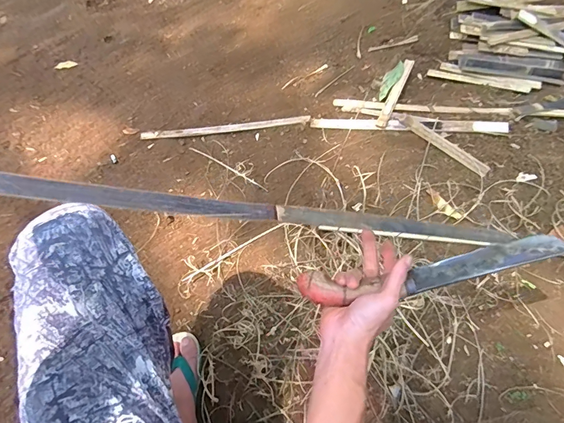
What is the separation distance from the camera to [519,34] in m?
1.002

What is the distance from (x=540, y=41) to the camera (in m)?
1.001

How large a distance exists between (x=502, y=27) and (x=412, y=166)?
476mm

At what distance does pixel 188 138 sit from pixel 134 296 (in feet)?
2.155

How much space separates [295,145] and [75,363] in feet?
2.400

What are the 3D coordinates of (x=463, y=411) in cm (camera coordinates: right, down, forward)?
(34.1, 37.5, 70.1)

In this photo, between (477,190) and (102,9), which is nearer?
(477,190)

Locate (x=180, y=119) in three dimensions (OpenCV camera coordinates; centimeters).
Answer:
(-29.5, -27.0, 111.8)

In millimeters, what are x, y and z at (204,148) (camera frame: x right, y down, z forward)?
(-213, -174, 1050)

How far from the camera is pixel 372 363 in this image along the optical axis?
735 mm

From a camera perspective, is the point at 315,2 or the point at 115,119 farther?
the point at 315,2

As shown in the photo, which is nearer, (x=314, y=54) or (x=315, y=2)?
(x=314, y=54)

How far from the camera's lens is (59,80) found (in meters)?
1.231

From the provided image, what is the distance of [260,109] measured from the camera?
110.1 centimetres

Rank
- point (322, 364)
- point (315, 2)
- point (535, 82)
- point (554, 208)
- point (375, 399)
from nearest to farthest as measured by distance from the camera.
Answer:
1. point (322, 364)
2. point (375, 399)
3. point (554, 208)
4. point (535, 82)
5. point (315, 2)

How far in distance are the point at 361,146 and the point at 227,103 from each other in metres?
0.424

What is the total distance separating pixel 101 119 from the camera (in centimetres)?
113.6

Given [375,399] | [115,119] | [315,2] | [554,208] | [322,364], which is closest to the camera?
[322,364]

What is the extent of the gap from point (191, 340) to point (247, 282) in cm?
16.4

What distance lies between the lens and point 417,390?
0.712m

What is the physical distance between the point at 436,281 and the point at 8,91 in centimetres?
137.6

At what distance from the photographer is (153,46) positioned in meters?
1.283

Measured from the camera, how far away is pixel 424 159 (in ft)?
3.060
